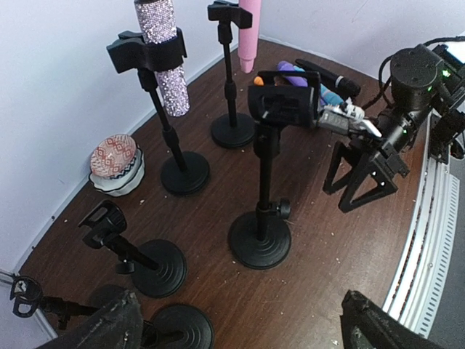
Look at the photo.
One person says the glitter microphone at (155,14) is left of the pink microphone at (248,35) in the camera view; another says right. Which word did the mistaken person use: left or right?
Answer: Right
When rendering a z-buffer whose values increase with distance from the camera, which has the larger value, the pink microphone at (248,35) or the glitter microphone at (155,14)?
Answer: The pink microphone
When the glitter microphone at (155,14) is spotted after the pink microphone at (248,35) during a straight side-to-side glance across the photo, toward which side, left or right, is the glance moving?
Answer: Left
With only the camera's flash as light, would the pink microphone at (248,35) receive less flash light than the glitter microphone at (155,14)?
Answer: Yes
